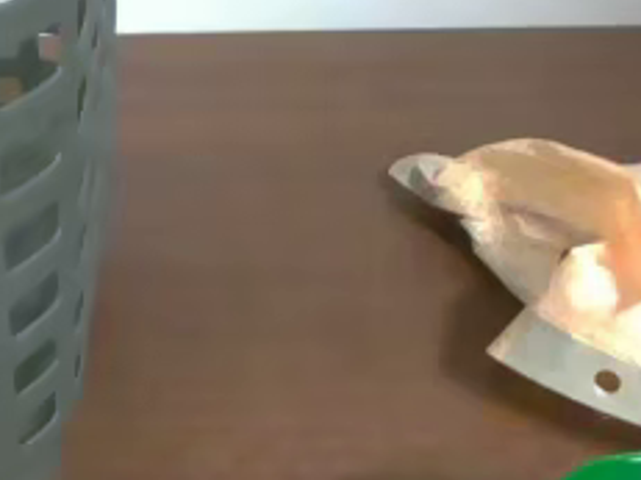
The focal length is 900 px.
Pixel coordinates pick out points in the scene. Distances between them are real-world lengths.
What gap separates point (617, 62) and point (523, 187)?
9.39 inches

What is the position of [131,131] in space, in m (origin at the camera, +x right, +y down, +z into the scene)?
(-0.104, -0.060, 0.487)

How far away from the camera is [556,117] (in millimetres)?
530

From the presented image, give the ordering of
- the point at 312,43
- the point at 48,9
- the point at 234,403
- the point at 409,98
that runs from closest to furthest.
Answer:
the point at 48,9
the point at 234,403
the point at 409,98
the point at 312,43

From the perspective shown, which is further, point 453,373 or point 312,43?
point 312,43

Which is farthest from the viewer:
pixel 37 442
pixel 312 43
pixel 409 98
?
pixel 312 43

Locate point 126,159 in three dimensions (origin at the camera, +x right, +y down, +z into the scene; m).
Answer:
(-0.102, -0.042, 0.462)

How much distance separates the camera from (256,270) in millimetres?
396

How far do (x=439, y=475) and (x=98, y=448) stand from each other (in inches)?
4.55

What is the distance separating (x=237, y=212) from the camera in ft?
1.414

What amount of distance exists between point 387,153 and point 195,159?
0.101 m

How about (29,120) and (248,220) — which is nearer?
(29,120)

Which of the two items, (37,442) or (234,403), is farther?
(234,403)

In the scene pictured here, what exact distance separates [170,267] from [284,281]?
0.050 m

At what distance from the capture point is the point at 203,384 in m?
0.337

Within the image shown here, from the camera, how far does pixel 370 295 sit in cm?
38.8

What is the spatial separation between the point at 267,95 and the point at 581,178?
21.1 cm

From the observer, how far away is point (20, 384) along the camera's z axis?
0.780ft

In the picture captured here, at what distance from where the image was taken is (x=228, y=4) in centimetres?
59.6

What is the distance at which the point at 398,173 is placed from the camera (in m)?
0.453

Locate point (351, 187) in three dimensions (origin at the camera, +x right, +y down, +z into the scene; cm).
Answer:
(1.4, -2.6, 45.7)

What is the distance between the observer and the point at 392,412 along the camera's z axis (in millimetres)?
335

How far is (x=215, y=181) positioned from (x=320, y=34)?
196 millimetres
